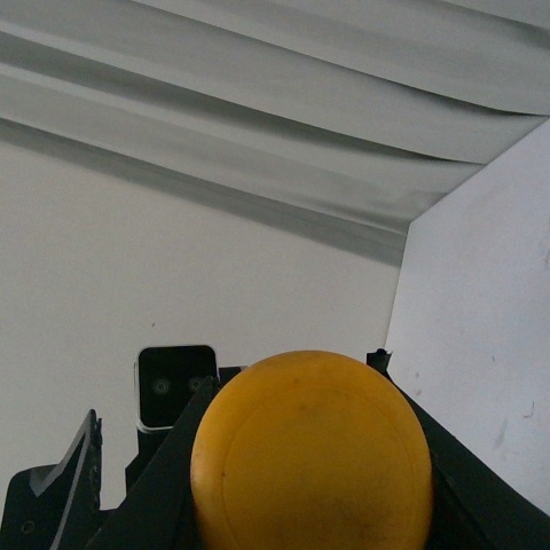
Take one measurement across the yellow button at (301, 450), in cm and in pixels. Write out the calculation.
Real size ~ 3.6 cm
Edges: (193, 450), (427, 450)
Apparent size = 427 - 193 = 234 px
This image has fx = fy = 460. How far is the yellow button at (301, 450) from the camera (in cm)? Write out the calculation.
Depth = focal length * real size / apparent size = 460 * 3.6 / 234 = 7.1 cm
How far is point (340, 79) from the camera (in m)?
0.54
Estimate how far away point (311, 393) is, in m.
0.07
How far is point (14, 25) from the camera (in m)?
0.56
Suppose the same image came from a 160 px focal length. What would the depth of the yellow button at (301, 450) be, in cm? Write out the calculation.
Depth = focal length * real size / apparent size = 160 * 3.6 / 234 = 2.5 cm
